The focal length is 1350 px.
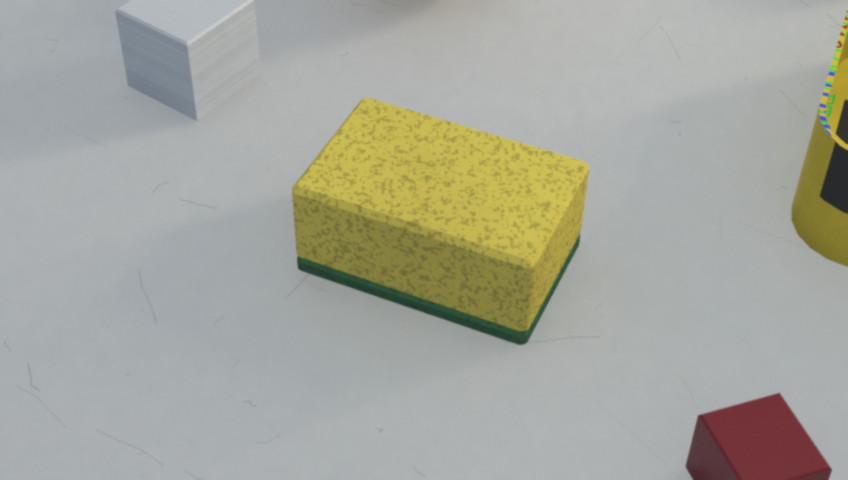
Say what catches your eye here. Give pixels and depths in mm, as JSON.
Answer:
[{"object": "block", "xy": [189, 50], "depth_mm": 521}]

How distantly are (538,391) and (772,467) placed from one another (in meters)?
0.085

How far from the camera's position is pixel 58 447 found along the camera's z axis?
42.8cm

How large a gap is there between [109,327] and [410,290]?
0.342ft

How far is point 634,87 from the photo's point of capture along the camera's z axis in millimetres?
566

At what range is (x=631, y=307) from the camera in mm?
475

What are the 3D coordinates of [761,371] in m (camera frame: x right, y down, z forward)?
(0.113, 0.044, 0.455)

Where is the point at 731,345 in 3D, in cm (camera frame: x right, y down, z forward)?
(10.5, 3.6, 46.3)

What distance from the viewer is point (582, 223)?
1.660ft

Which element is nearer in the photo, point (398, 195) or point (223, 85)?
point (398, 195)

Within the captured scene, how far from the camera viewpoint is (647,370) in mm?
455

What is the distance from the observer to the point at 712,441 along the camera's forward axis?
40.1cm

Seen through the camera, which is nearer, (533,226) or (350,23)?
(533,226)

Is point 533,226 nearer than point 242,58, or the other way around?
point 533,226

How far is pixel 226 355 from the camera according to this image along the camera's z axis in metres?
0.457

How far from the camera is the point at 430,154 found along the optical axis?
18.56 inches

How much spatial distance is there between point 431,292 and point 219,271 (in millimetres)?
80

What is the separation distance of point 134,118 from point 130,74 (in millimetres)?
21
